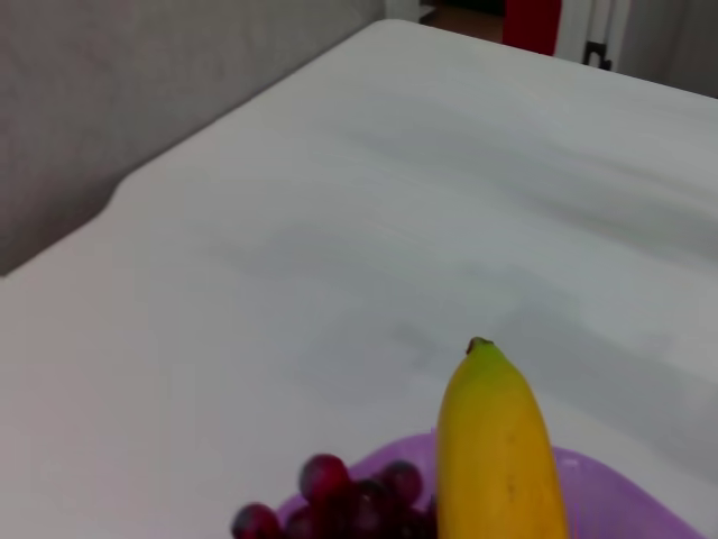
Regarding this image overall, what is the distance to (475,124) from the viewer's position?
0.582 m

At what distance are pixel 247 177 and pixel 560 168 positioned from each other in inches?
9.57

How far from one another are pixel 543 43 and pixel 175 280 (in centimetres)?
88.9

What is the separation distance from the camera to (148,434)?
38.0 centimetres

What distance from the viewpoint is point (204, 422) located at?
0.382 m

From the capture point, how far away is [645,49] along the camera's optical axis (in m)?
1.007

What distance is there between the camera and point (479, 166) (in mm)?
535

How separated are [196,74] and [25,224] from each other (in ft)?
0.587

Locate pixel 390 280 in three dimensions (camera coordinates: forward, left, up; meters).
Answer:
(0.451, -0.026, -0.005)

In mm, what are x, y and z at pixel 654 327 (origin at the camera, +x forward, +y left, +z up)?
(404, -177, -32)

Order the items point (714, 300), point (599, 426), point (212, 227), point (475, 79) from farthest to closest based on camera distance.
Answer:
point (475, 79)
point (212, 227)
point (714, 300)
point (599, 426)

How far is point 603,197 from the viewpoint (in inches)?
19.41

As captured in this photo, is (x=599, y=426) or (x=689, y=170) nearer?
(x=599, y=426)

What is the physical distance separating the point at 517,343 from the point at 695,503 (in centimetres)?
12.2

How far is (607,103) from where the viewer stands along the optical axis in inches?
22.96

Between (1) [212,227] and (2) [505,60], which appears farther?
(2) [505,60]

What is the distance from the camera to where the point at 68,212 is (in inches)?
20.79
